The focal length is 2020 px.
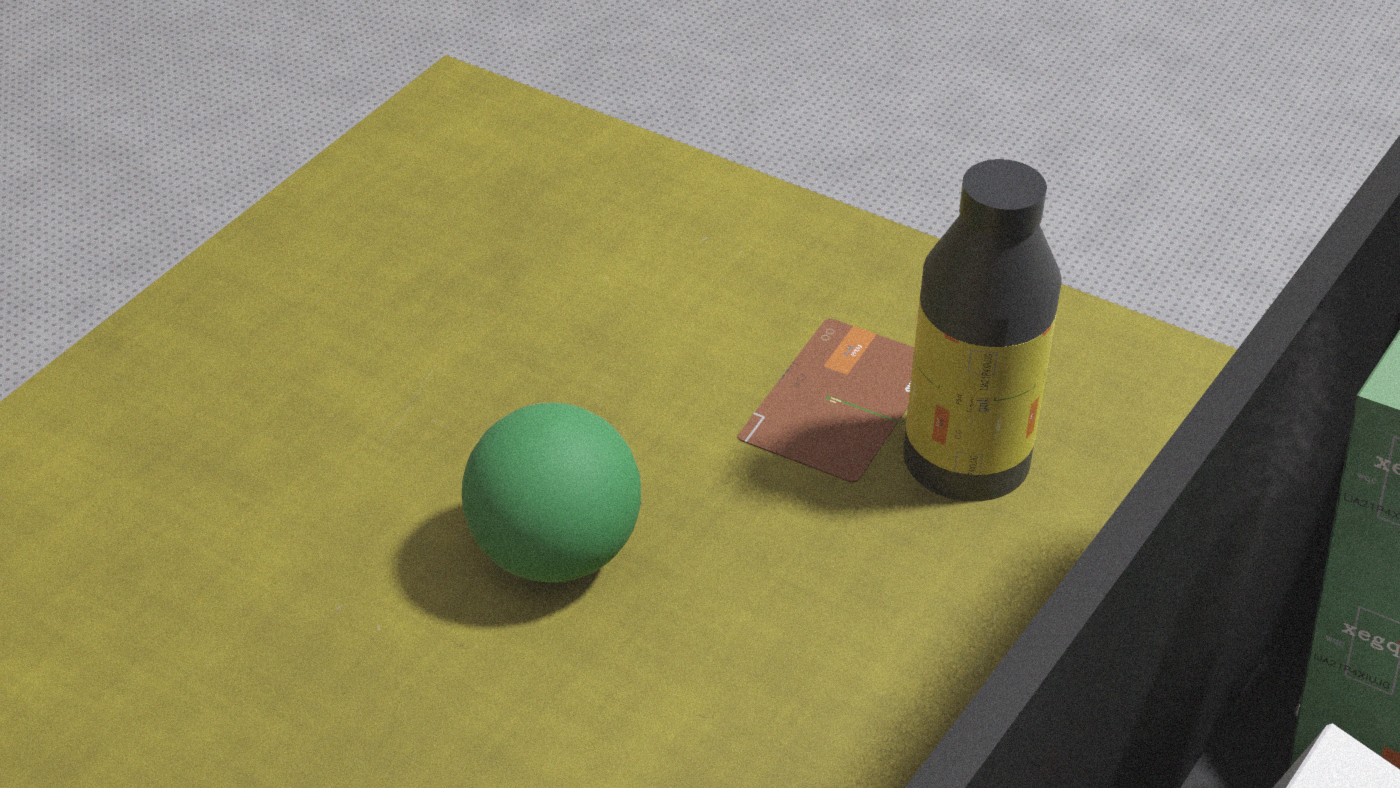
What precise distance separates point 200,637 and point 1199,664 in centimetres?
35.8

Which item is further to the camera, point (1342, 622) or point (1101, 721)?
point (1342, 622)

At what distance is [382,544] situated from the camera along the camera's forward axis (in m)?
0.777

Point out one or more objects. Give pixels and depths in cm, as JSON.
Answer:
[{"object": "bottle", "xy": [983, 338], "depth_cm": 73.9}]

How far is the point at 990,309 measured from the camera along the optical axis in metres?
0.732

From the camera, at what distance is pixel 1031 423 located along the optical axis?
0.781m

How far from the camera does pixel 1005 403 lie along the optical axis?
76.2 centimetres

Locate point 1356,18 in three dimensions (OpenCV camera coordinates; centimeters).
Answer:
(81.7, -46.7, 251.7)

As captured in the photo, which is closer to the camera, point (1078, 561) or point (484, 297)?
point (1078, 561)

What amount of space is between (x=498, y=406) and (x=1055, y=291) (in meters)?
0.237

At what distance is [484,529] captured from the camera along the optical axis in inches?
28.77

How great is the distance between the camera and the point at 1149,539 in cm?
48.4

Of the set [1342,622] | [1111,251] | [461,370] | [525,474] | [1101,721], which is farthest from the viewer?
[1111,251]

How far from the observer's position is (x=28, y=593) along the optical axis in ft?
2.484

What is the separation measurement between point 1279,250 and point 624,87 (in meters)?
0.773

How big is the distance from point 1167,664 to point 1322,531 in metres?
0.186

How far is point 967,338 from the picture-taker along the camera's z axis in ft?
2.434

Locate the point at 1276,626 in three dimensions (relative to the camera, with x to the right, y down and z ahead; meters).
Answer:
(0.209, 0.084, 0.732)
